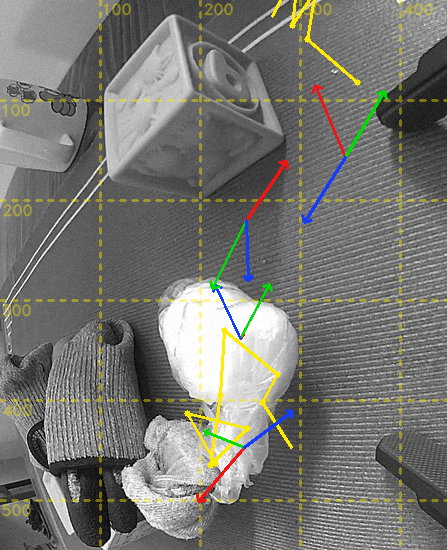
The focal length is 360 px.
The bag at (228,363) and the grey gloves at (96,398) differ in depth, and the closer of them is the bag.
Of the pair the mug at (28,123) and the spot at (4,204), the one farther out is the spot at (4,204).
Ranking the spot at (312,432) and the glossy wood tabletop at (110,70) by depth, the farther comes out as the glossy wood tabletop at (110,70).
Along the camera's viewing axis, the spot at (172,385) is 7.5 inches out.
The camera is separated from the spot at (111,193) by 9.6 inches.
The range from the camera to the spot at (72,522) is 5.3 inches.
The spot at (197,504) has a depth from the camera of 4.7 inches.
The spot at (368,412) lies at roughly 4.4 inches from the camera.
